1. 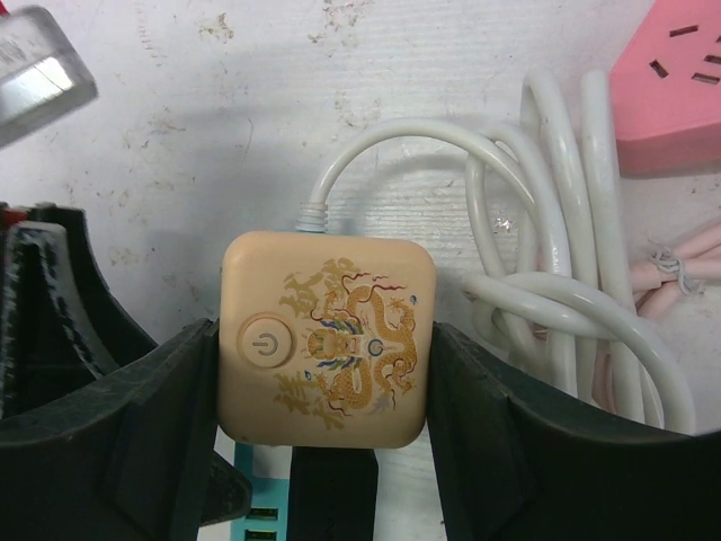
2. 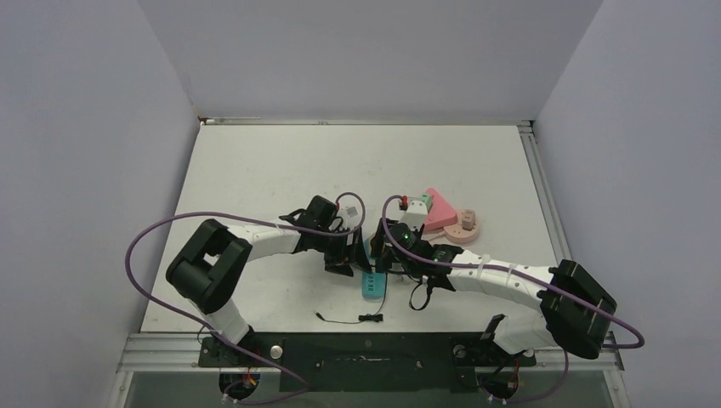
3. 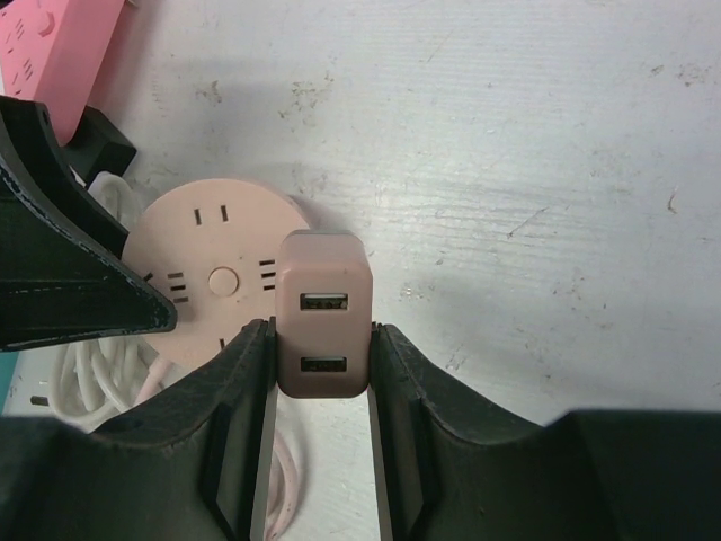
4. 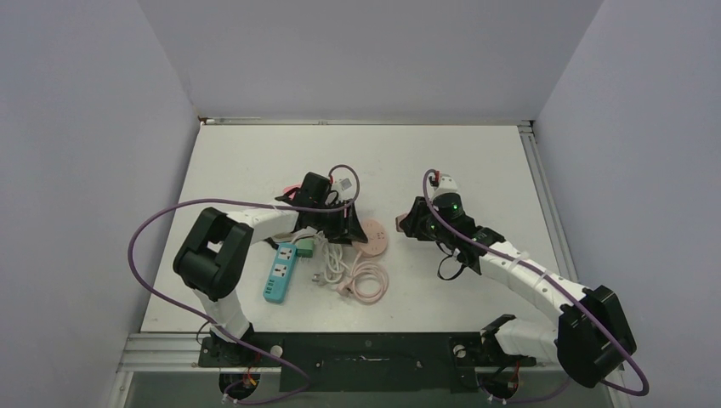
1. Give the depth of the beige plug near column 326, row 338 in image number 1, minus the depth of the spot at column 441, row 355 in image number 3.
-12.5 cm
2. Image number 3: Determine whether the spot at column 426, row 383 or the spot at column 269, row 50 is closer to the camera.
the spot at column 426, row 383
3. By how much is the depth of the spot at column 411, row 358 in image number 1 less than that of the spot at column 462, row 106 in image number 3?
12.1 cm
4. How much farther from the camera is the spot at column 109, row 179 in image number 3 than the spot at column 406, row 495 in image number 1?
8.9 cm
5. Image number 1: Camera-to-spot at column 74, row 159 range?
around 27.7 cm
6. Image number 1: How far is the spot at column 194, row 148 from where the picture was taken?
around 25.5 cm
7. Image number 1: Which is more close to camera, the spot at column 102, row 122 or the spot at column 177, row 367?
the spot at column 177, row 367
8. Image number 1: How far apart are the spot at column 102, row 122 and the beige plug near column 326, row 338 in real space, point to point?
around 23.0 cm
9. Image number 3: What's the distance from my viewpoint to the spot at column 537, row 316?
around 23.2 cm
